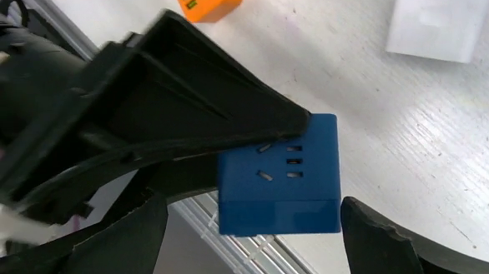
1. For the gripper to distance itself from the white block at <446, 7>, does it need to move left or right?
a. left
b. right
a
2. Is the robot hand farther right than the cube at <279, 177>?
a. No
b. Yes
a
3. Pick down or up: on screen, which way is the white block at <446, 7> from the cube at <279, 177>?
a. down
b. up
b
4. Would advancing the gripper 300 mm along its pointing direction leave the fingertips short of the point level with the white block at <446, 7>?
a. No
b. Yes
a
